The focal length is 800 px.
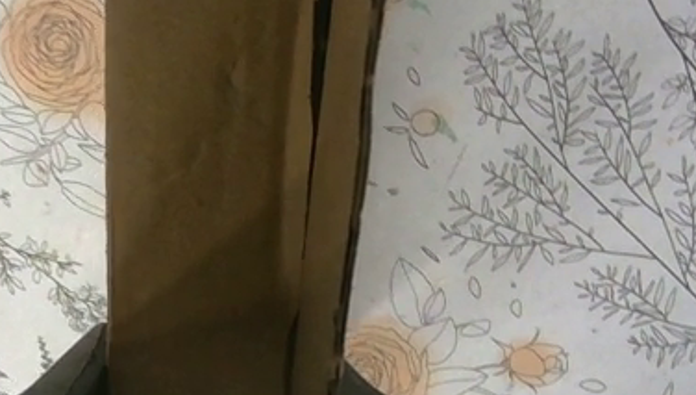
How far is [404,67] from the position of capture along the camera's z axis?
0.245 m

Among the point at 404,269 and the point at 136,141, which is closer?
the point at 136,141

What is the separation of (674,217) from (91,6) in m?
0.189

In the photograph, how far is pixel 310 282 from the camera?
116mm

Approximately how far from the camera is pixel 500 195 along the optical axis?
0.259m

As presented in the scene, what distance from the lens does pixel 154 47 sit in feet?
0.339

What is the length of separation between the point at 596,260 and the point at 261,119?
18.6 cm

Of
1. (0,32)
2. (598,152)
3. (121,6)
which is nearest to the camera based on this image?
(121,6)

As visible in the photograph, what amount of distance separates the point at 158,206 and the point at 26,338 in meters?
0.183

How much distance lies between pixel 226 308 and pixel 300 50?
38 millimetres

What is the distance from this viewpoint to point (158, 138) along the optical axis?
106 mm

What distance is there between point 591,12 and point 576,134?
3.5 centimetres

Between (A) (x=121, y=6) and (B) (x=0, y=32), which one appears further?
(B) (x=0, y=32)

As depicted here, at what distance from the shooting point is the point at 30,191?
248mm

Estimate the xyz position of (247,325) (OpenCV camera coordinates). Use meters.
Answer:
(-0.015, 0.019, 0.115)

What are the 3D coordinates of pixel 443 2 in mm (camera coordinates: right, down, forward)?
(26, -55, 240)

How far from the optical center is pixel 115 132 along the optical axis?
0.105m

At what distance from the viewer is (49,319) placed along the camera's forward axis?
10.33 inches

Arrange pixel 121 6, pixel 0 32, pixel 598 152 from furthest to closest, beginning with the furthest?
pixel 598 152
pixel 0 32
pixel 121 6

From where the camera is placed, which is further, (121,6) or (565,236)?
(565,236)

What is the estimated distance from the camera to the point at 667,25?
24.7cm

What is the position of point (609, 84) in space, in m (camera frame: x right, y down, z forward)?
(0.074, -0.032, 0.251)

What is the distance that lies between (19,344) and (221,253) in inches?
7.32
